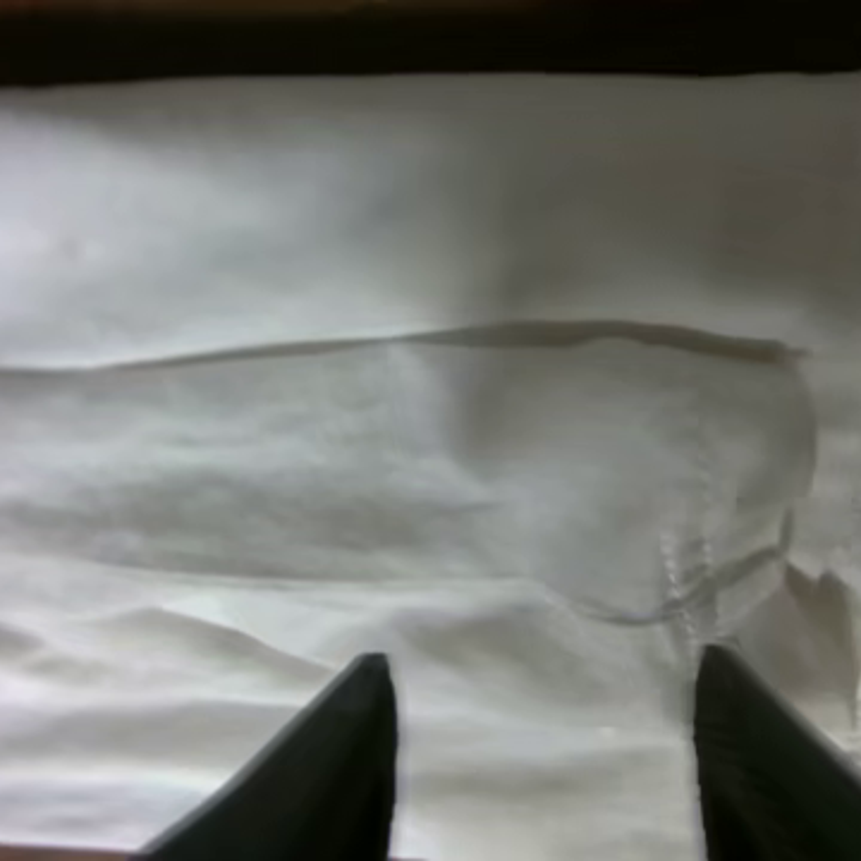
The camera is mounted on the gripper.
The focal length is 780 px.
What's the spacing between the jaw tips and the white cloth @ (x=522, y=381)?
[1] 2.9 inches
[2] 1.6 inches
[2] 1.6 inches
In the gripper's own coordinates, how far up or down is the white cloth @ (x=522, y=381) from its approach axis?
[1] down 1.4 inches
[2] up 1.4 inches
[2] up 1.4 inches
